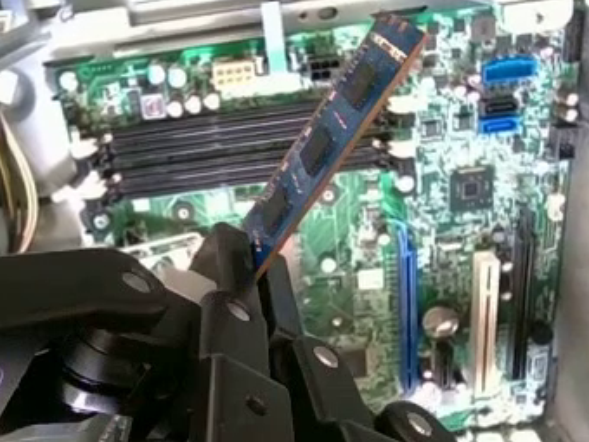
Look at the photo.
1. How far is the spot at <478, 129> from me, looking through this camera (millimetres)? No need to be exact.
~346 mm
2. the spot at <309, 389> further from lens than the spot at <264, 49>
(Y/N)
N
3. What's farther from the viewpoint: the spot at <314, 146> or the spot at <110, 49>?
the spot at <110, 49>
